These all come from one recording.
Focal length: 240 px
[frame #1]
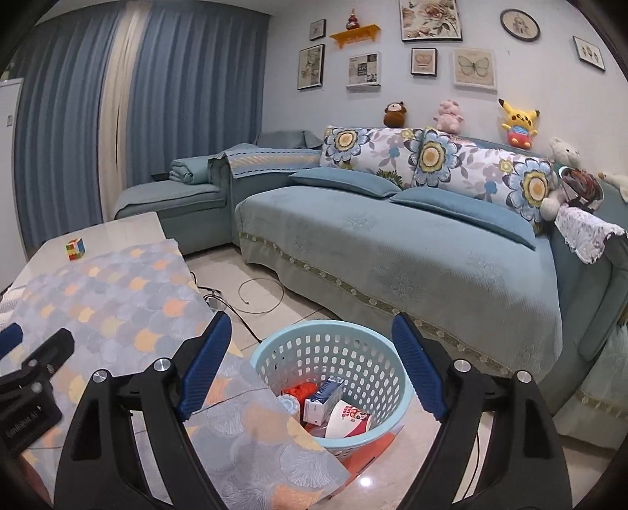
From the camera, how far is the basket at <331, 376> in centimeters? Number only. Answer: 50.0
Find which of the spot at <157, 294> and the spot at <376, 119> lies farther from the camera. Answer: spot at <376, 119>
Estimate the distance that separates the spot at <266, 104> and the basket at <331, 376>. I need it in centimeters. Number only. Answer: 269.2
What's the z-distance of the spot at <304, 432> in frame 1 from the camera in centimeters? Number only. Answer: 20.7
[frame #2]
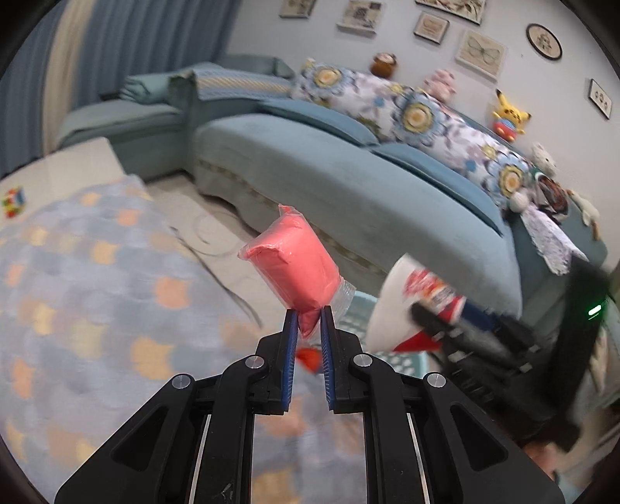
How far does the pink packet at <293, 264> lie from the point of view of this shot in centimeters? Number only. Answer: 11.2
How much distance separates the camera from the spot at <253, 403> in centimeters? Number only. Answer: 6.0
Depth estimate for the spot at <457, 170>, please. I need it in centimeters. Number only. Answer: 89.4
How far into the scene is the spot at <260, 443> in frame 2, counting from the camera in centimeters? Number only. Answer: 16.3
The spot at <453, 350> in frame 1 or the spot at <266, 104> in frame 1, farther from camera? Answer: spot at <266, 104> in frame 1
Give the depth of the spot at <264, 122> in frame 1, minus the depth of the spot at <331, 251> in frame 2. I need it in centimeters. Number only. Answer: 156.5
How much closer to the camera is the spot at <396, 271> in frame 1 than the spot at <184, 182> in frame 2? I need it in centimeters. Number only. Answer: 49.0
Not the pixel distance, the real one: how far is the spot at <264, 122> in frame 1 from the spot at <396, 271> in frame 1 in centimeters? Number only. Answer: 239.8
